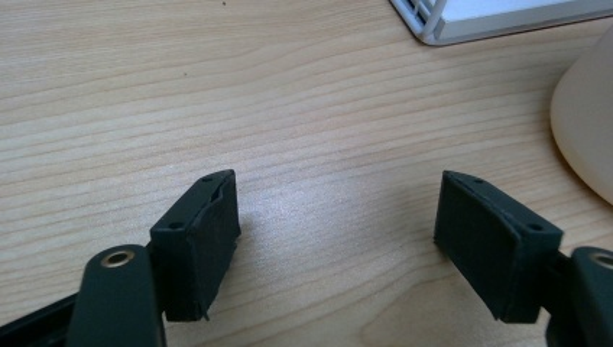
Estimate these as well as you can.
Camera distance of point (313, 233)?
Its depth is about 4.1 inches.

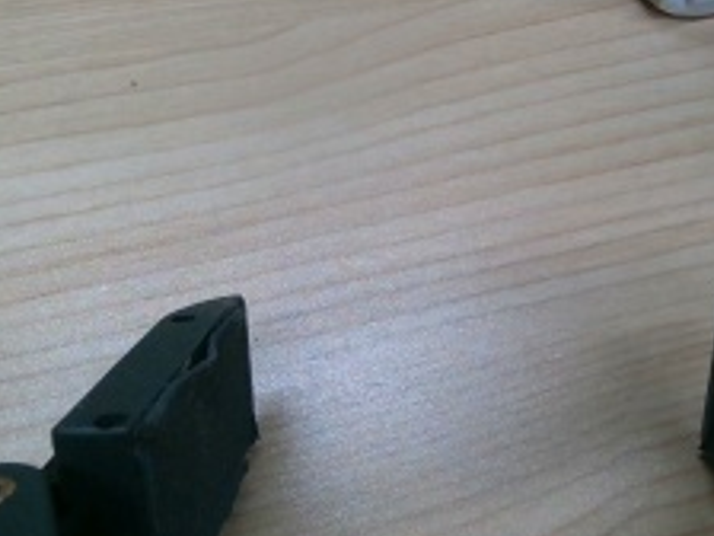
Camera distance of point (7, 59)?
Its depth is about 6.1 inches.

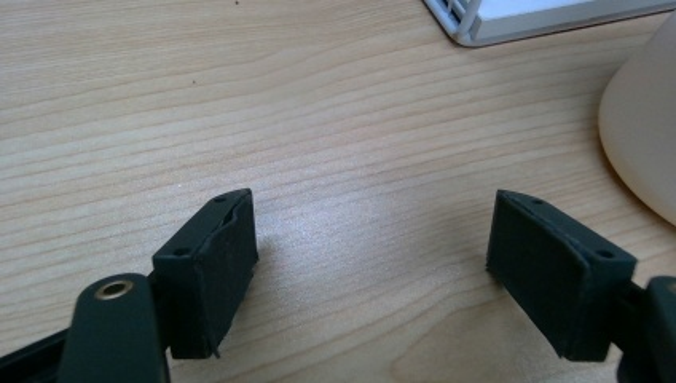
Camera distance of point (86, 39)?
Its depth is about 6.1 inches.

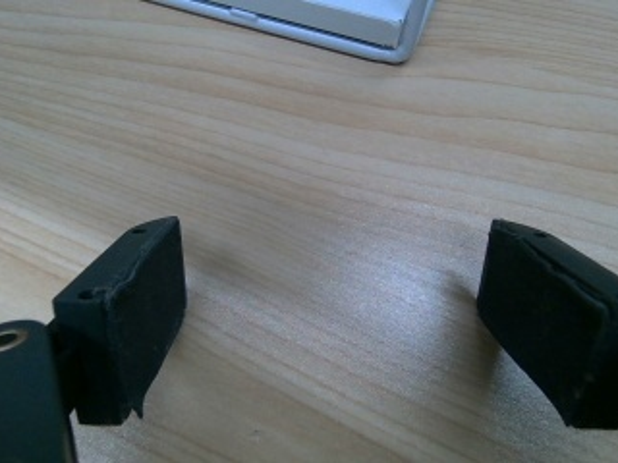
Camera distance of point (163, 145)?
Its depth is about 5.0 inches.

